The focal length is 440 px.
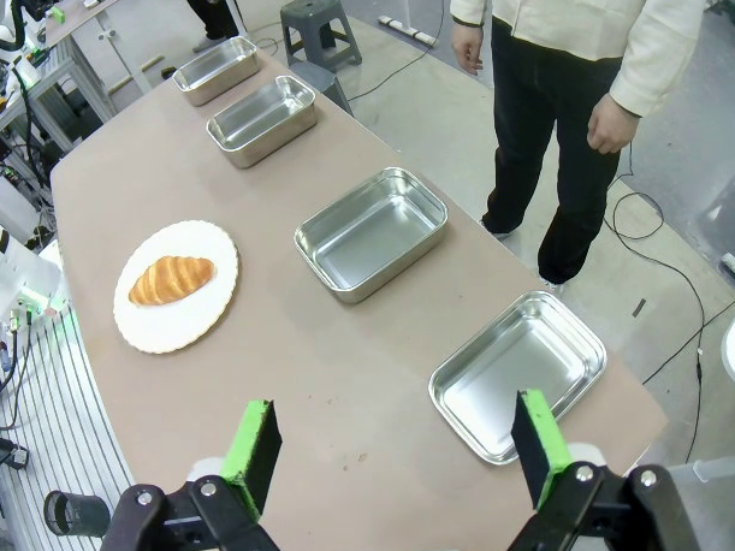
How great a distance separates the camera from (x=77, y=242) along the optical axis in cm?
71.9

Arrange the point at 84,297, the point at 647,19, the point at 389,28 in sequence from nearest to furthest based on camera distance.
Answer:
the point at 647,19 < the point at 84,297 < the point at 389,28

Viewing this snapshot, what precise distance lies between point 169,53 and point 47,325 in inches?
106.10

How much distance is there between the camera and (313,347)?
544 mm

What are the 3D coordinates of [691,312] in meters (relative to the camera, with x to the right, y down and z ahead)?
(1.226, 0.131, 1.323)

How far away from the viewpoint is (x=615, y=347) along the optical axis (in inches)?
52.44

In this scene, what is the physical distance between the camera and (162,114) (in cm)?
85.5

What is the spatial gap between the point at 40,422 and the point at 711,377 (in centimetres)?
201.0

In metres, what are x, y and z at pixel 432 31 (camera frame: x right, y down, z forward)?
(0.394, -1.504, 2.373)

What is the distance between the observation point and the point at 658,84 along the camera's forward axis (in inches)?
21.11

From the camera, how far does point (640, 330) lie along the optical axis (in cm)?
133.7

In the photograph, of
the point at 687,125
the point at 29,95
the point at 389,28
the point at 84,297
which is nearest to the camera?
the point at 84,297

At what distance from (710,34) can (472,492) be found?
11.962 ft

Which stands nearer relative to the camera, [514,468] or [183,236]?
[514,468]

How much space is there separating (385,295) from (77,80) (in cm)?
202.7

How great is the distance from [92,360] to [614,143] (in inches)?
37.40

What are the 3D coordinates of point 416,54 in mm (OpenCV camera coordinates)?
(281, -1282, 2291)

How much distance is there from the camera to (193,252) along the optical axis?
2.102 feet

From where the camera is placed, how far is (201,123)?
80.9cm

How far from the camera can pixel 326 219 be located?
23.16 inches

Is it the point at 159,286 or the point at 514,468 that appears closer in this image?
the point at 514,468

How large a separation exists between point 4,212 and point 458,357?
256.3cm

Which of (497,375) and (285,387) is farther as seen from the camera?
(285,387)
